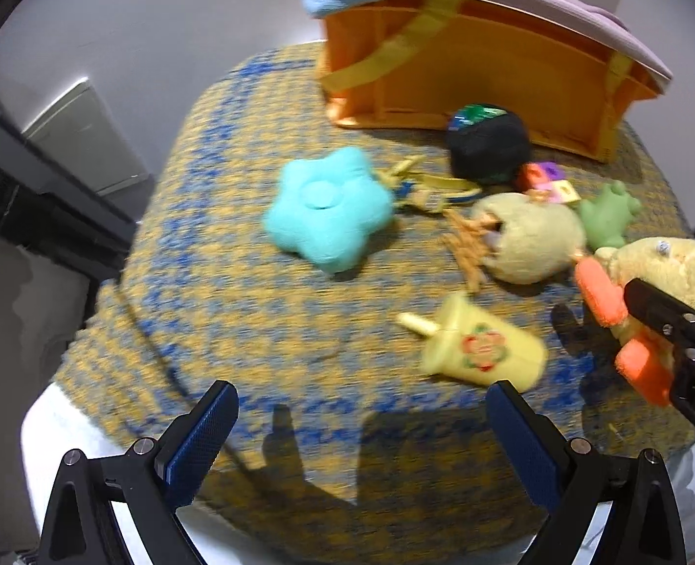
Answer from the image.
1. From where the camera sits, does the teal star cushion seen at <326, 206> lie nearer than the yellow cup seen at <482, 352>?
No
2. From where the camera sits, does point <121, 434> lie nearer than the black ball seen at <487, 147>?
Yes
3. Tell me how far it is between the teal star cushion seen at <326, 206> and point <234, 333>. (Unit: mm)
Approx. 86 millimeters
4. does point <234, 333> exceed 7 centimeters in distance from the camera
Yes
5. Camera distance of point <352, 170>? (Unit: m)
Approx. 0.166 meters
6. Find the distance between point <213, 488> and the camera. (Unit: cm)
Approx. 10.8 centimeters
